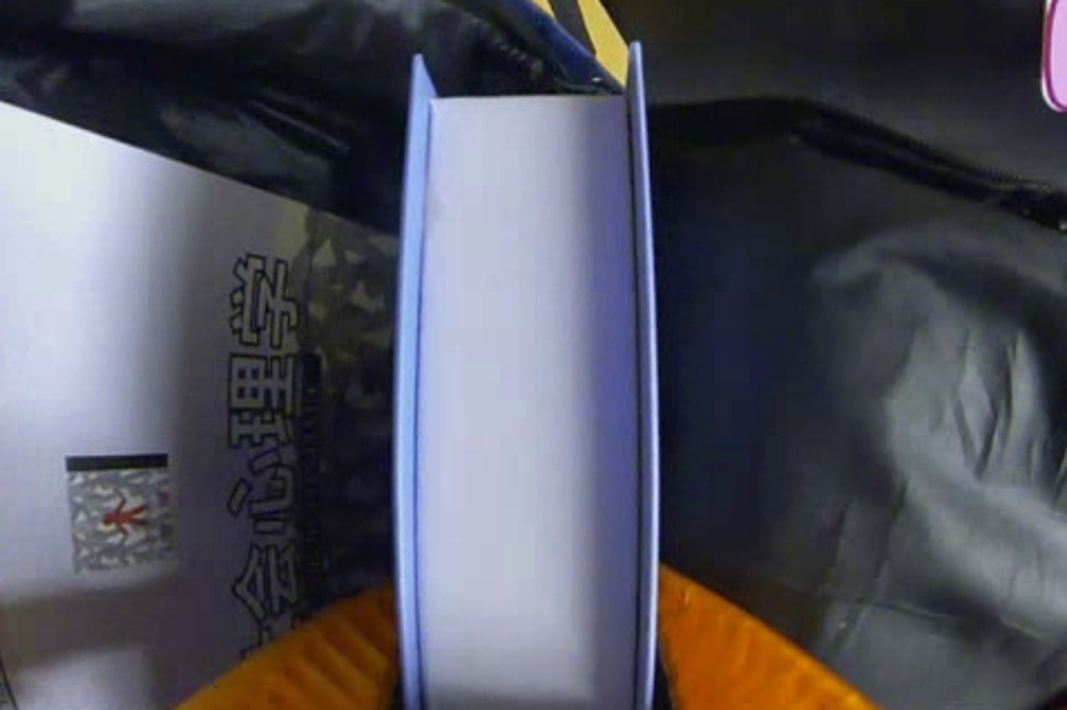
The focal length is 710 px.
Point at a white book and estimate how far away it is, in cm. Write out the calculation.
Location: (530, 233)
Endpoints: (397, 496), (651, 492)
Span in pixels = sqrt((651 - 397)^2 + (496 - 492)^2) = 254 px
Real span: about 4.1 cm
Distance = focal length * real span / span in pixels = 710 * 4.1 / 254 = 11.5 cm
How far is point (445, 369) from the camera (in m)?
0.116
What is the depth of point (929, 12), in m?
0.420
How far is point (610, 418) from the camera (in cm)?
11.2
